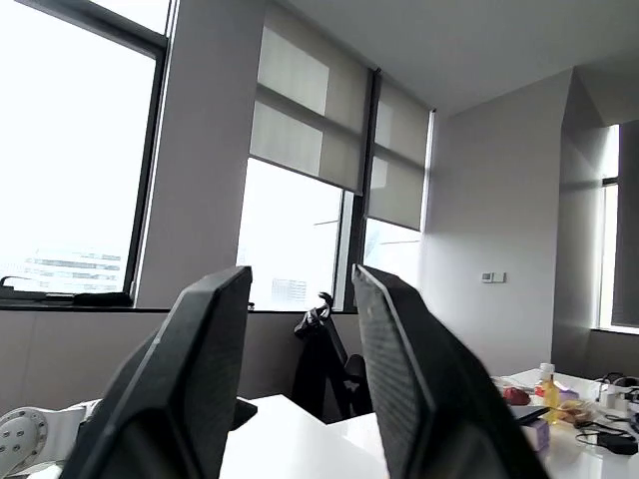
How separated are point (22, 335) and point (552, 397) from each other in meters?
1.825

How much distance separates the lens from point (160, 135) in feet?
4.522

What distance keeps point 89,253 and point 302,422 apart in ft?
3.705

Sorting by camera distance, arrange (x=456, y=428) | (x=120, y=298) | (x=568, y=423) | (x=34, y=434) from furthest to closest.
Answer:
(x=120, y=298), (x=568, y=423), (x=34, y=434), (x=456, y=428)

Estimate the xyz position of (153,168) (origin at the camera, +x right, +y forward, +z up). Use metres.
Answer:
(-0.721, 1.367, 0.397)

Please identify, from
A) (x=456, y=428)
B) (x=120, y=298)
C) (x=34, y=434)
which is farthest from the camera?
(x=120, y=298)

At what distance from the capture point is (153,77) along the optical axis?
143.1 cm

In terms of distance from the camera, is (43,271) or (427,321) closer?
(427,321)

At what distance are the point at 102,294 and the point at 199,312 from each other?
149.0 centimetres

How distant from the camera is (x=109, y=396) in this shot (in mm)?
55

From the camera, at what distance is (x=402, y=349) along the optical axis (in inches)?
2.41

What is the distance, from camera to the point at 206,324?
2.56 inches

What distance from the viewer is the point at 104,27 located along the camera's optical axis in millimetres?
1318

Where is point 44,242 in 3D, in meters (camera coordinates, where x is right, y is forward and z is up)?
(-1.080, 1.212, 0.054)

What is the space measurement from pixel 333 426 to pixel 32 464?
2.335 feet

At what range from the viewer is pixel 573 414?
36.66 inches

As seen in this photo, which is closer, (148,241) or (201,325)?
(201,325)

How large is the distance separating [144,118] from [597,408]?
2.142m

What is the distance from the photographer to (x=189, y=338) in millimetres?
62

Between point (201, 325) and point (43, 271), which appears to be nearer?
point (201, 325)

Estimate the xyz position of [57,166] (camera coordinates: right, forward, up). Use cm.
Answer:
(-105.1, 123.9, 37.1)

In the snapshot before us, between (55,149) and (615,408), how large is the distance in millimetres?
2280

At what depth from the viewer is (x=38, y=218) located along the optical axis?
1202 mm
